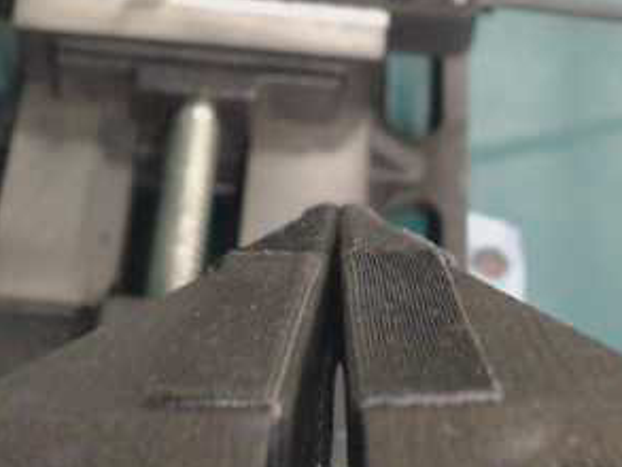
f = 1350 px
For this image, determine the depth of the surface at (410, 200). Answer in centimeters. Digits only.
38.8

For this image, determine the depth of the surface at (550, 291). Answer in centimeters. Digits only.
38.3

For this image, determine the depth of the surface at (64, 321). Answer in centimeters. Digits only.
35.4

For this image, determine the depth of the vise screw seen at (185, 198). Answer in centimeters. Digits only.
35.1

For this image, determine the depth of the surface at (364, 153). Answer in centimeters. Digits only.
37.4

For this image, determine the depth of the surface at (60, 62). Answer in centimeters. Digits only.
35.8

